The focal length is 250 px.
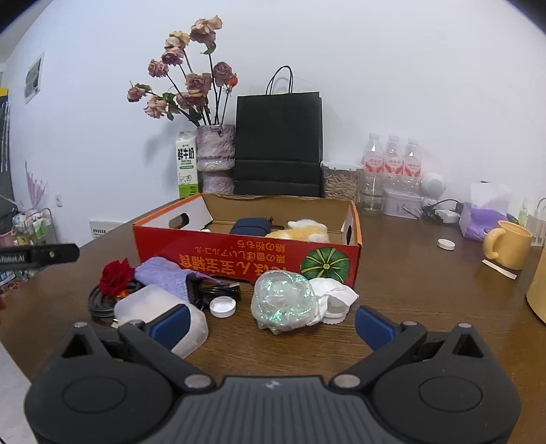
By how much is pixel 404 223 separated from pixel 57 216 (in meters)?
1.96

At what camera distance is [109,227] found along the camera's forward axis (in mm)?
1140

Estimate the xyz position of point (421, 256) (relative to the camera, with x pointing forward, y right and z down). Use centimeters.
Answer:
(41.2, 27.1, 1.8)

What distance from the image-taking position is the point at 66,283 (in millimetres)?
319

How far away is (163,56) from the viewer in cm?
49.2

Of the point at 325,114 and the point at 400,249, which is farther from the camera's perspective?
the point at 325,114

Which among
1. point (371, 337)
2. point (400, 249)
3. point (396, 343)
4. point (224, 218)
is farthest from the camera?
point (224, 218)

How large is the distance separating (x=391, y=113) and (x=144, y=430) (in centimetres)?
85.0

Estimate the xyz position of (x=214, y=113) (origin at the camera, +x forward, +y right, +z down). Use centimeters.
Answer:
(71.5, -19.1, -42.3)

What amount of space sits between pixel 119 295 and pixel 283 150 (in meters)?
0.57

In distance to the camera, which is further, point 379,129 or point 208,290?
point 379,129

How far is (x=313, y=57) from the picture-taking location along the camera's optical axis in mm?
637

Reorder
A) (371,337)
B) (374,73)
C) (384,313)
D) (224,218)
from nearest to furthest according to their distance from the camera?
1. (371,337)
2. (384,313)
3. (224,218)
4. (374,73)

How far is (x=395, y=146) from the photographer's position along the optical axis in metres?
0.67

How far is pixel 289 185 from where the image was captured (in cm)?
71.3

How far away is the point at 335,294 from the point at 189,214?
0.36 metres

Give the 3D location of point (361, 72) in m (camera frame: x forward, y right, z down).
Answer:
(0.618, 0.272, -0.537)

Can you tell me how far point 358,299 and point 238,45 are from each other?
0.88m

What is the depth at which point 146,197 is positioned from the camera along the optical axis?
3.300 feet

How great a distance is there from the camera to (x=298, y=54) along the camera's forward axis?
2.110 ft

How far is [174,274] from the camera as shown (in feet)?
0.89

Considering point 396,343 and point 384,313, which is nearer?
point 396,343

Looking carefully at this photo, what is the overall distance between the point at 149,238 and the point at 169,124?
0.72 metres
